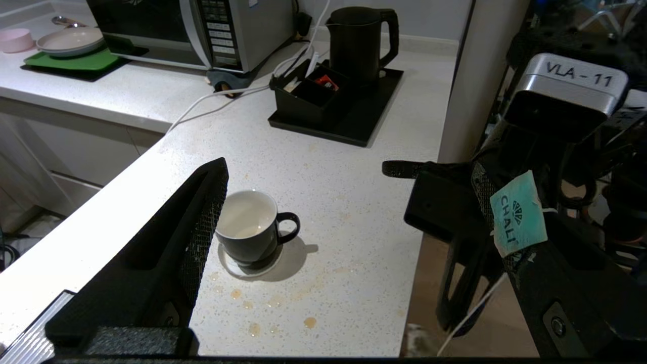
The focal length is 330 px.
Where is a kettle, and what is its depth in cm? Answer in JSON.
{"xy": [354, 24], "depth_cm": 72.8}
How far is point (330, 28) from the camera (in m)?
0.749
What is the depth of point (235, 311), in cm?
45.5
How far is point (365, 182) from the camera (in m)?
0.632
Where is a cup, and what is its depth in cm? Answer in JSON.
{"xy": [250, 239], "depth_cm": 43.5}
